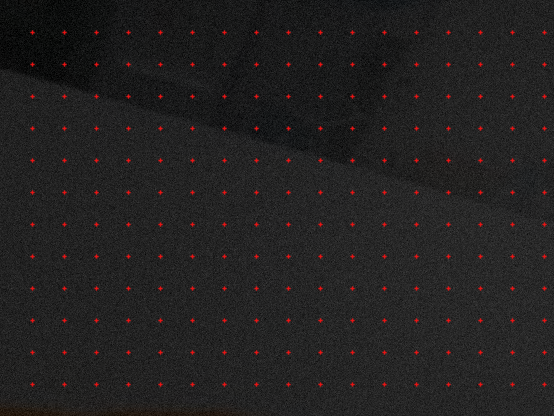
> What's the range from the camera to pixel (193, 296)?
44.6 cm
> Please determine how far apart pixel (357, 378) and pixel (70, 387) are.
19.0 cm
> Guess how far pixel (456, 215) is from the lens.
74.8 cm
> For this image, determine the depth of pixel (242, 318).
44.9 cm
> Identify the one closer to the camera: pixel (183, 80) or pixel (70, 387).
pixel (70, 387)
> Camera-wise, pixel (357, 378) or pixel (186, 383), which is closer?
pixel (186, 383)
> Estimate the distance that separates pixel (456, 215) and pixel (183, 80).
106.7 cm
